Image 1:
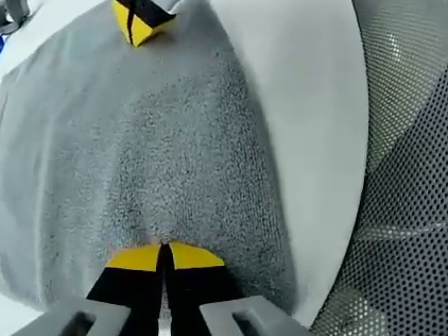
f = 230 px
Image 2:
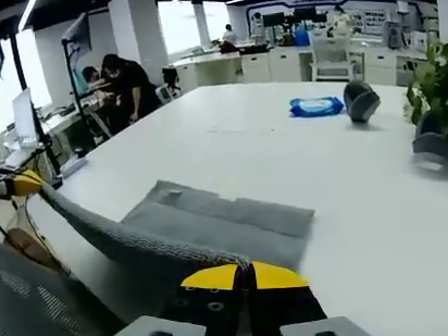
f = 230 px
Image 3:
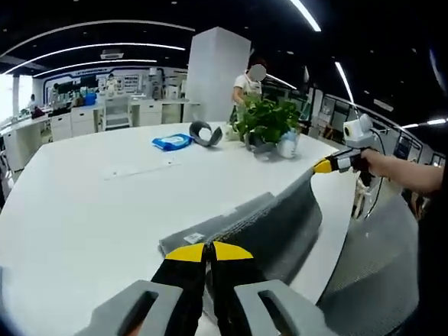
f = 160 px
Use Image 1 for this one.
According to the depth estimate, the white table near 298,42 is 14cm from the camera.
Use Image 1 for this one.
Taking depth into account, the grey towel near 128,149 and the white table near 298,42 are 14cm apart.
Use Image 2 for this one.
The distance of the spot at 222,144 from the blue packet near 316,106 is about 34cm.
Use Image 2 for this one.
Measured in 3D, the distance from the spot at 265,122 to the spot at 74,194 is 63cm.
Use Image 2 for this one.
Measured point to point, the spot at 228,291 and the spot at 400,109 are 85cm apart.
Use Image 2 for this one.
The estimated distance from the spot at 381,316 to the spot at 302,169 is 33cm.
